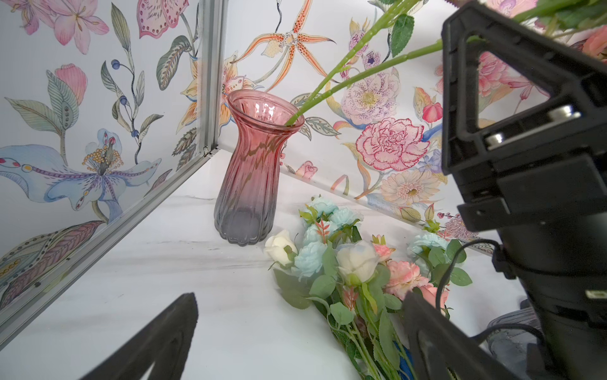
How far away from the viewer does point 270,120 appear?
31.3 cm

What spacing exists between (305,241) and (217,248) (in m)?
0.14

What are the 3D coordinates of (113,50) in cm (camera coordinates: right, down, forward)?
(-24.9, -16.8, 28.3)

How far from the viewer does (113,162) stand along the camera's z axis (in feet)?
1.12

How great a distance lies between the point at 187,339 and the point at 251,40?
0.51 metres

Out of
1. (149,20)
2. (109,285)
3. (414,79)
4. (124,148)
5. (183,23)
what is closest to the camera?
(109,285)

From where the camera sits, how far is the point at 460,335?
6.8 cm

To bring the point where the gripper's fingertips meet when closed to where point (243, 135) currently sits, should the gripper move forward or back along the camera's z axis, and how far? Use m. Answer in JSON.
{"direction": "forward", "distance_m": 0.174}

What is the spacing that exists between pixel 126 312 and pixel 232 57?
0.47m

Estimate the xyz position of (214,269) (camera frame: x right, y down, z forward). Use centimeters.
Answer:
(-12.8, 11.7, 31.5)

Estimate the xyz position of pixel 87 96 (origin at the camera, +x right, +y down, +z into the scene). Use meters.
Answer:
(-0.274, -0.107, 0.274)

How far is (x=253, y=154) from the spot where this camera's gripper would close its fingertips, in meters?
0.21

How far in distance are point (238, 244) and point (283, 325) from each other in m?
0.13

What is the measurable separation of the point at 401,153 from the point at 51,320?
617 millimetres

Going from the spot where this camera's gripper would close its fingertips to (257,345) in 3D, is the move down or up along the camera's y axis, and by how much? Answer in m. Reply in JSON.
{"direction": "down", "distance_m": 0.136}

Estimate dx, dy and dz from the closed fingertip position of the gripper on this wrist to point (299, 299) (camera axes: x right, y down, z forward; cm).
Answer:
(-0.2, 10.1, 20.7)

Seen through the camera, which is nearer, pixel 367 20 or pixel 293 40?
pixel 367 20

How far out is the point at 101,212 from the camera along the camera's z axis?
350 mm

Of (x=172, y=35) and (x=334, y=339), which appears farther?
(x=172, y=35)

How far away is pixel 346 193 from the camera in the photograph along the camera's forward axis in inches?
23.46

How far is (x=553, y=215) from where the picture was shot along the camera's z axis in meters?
0.11

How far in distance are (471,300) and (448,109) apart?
441 mm

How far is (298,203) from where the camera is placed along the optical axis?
48.7 cm

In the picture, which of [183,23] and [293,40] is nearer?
[183,23]

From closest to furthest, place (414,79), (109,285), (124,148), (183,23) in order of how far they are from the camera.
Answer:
1. (109,285)
2. (124,148)
3. (183,23)
4. (414,79)

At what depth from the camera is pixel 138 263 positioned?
11.47 inches

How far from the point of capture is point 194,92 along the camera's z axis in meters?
0.47
